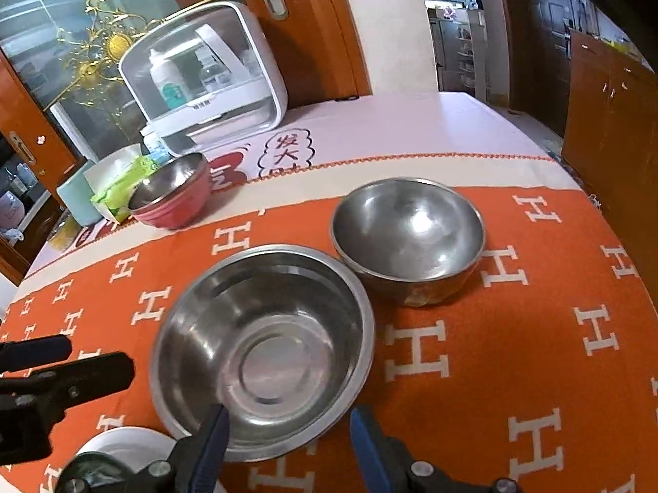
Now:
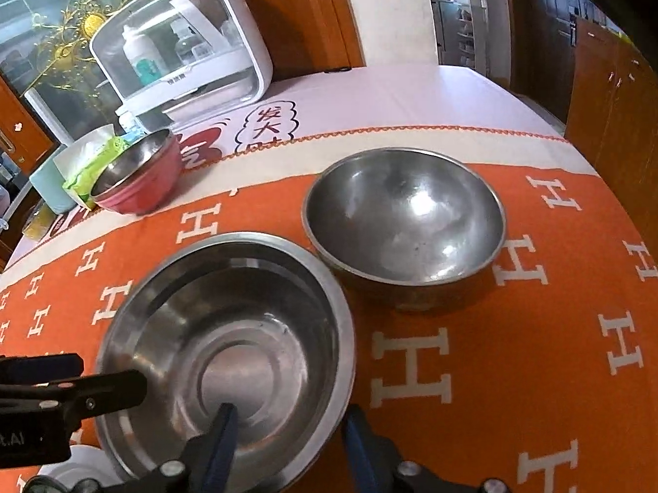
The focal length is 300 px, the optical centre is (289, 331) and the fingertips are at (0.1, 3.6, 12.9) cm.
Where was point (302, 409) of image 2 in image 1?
[328, 385]
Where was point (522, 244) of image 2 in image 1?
[506, 253]
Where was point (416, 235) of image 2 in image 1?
[418, 247]
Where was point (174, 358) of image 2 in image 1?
[217, 350]
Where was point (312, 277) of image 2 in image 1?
[340, 279]
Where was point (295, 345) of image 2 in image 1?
[324, 335]
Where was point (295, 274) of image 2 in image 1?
[325, 277]
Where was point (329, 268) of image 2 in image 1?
[354, 272]
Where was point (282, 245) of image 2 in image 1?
[313, 254]
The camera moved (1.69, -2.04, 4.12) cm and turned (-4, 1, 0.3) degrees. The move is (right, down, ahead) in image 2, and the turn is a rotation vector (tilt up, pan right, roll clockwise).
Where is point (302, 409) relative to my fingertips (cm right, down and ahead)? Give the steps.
Match in image 1: (328, 385)
Lens distortion: small
Corrected for the turn = (328, 385) rotated by (4, -1, -0.3) degrees = (323, 363)
Disparity in y = 363 − 409 = -46 px
Pixels from centre = 363 − 331 = 32 px
Depth = (focal length × move down − pixels from centre × move ahead) ÷ disparity = (300 × (-2.04) − 32 × 4.12) ÷ (-46) = (-612 − 131.84) ÷ (-46) = -743.84 ÷ (-46) = 16.2 cm
Right of the camera = (x − centre x) × depth ÷ focal length = (302 − 289) × 16.2 ÷ 300 = 0.7 cm
Down from the camera = (y − centre y) × depth ÷ focal length = (409 − 331) × 16.2 ÷ 300 = 4.2 cm
From the fingertips = (right, down, depth) − fingertips = (0.7, 4.2, 16.2) − (0.1, 3.6, 12.9) = (0.6, 0.6, 3.3) cm
Is that point where the fingertips would close? no
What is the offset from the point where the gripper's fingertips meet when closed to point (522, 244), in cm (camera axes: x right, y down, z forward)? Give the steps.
Match in image 1: (506, 253)
Lens distortion: too large to triangulate
Depth by eye ≈ 16.1 cm
Right of the camera ≈ 16.9 cm
Down from the camera ≈ -6.3 cm
From the fingertips = (right, down, depth) − fingertips = (16.9, -6.3, 16.1) − (0.1, 3.6, 12.9) = (16.8, -9.9, 3.2) cm
Is that point where the fingertips would close? no
